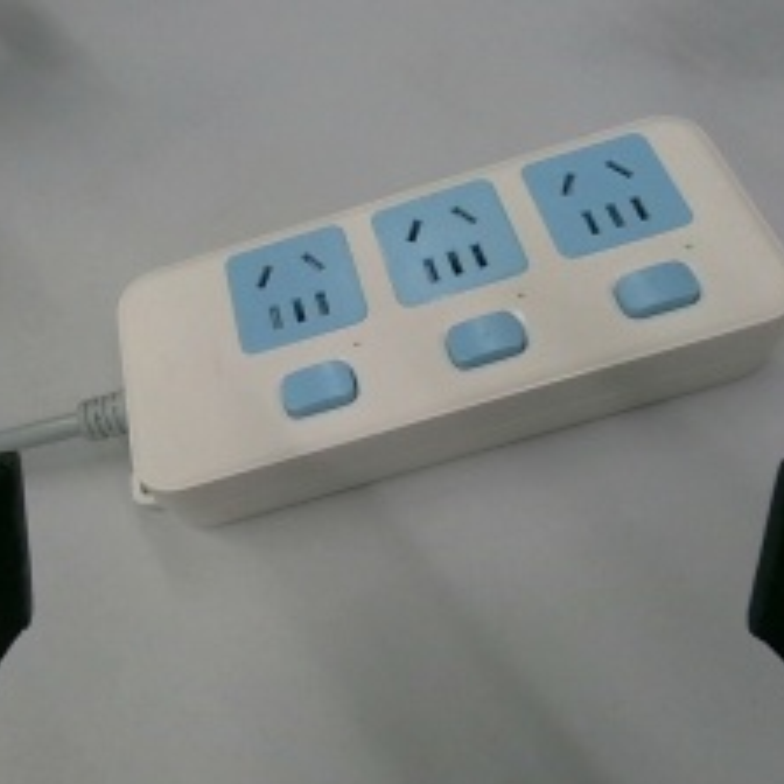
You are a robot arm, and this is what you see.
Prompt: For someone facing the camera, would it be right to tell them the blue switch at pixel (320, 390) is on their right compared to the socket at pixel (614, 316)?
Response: Yes

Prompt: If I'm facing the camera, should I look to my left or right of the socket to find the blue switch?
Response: Right

